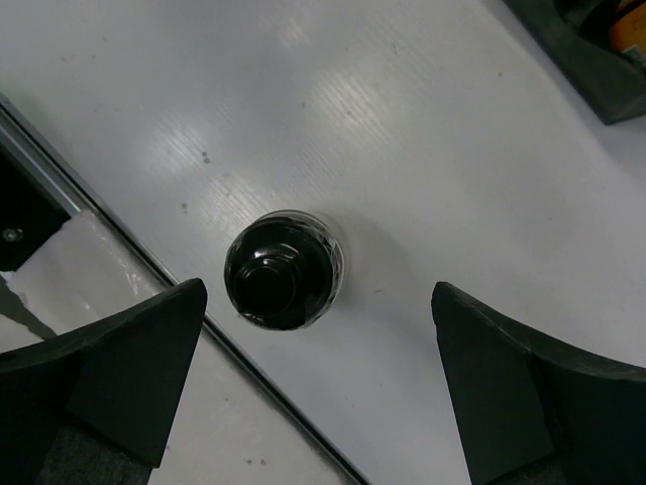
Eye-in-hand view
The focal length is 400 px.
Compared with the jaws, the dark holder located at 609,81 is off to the right.
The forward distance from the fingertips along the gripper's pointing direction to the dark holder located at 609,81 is 0.153 m.
